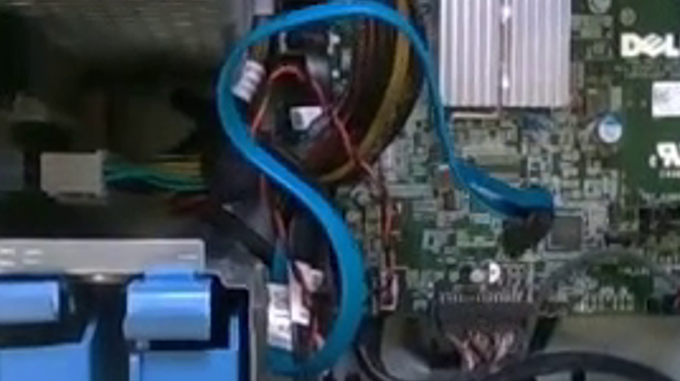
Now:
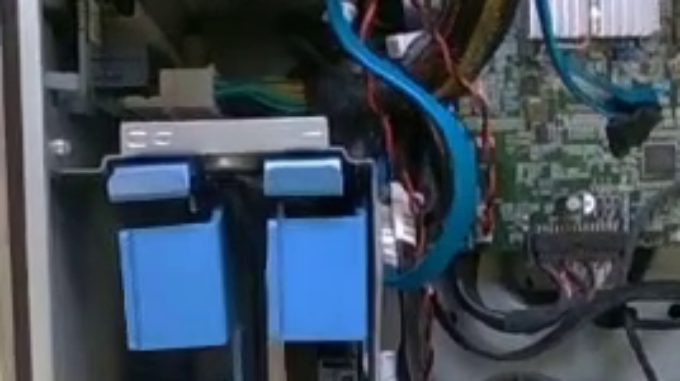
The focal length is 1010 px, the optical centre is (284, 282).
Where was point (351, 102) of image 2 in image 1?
[249, 179]
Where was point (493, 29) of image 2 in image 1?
[392, 120]
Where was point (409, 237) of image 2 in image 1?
[304, 321]
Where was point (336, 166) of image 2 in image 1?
[205, 298]
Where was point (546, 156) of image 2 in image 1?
[453, 223]
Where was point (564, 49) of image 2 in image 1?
[475, 119]
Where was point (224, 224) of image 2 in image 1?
[97, 341]
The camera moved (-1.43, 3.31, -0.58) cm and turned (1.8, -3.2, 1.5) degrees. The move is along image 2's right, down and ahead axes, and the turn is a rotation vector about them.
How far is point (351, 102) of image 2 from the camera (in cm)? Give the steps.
In image 1: (249, 179)
Lens distortion: small
With the camera's turn undone = (249, 179) rotated by (-1.8, 3.2, -1.5) degrees = (303, 211)
Parallax in y = 211 - 102 = 109 px
Pixels from centre = 211 - 282 = -71 px
Depth = (focal length * move down - pixels from centre * move ahead) / parallax = (1010 * 3.31 - (-71) * (-0.58)) / 109 = (3343.1 - 41.18) / 109 = 3301.92 / 109 = 30.3 cm
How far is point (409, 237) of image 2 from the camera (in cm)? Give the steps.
In image 1: (304, 321)
Lens distortion: small
With the camera's turn undone = (304, 321) rotated by (-1.8, 3.2, -1.5) degrees = (362, 352)
Parallax in y = 352 - 237 = 115 px
Pixels from centre = 352 - 282 = 70 px
Depth = (focal length * move down - pixels from centre * move ahead) / parallax = (1010 * 3.31 - 70 * (-0.58)) / 115 = (3343.1 - (-40.6)) / 115 = 3383.7 / 115 = 29.4 cm
